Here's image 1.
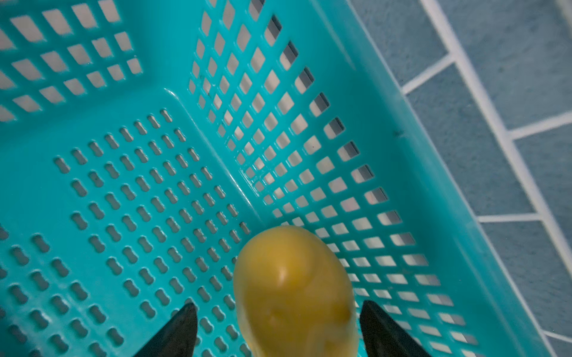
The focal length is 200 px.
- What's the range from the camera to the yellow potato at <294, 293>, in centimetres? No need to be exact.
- 9 cm
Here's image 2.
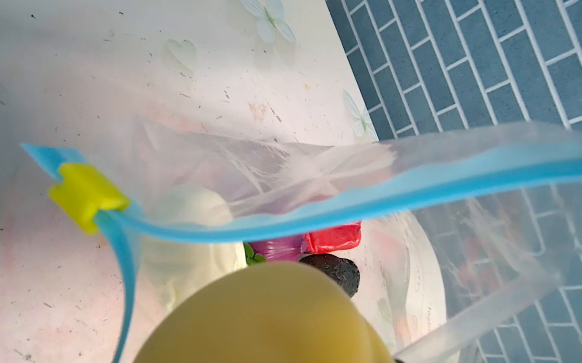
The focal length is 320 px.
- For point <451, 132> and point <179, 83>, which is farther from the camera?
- point <451, 132>
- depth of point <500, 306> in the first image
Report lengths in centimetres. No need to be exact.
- 7 cm
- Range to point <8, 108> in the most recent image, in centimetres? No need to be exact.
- 20 cm
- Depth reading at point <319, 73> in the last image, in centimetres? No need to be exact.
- 53 cm
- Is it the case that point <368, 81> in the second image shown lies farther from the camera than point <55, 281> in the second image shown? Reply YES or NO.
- YES
